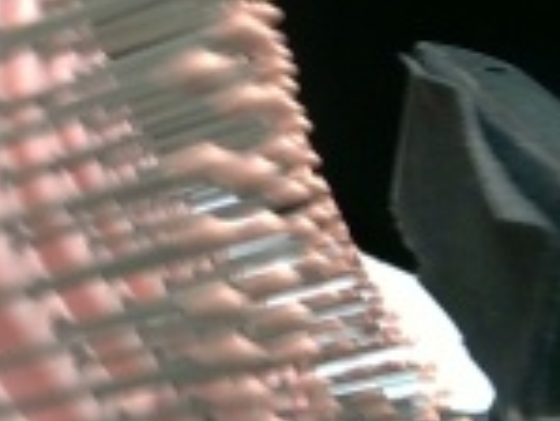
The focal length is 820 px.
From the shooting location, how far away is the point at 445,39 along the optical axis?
1.13 meters

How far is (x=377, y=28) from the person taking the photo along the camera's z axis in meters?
1.17

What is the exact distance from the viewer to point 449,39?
1.12 metres

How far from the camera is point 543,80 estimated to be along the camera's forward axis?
108.3cm

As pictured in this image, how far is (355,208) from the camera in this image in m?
1.25
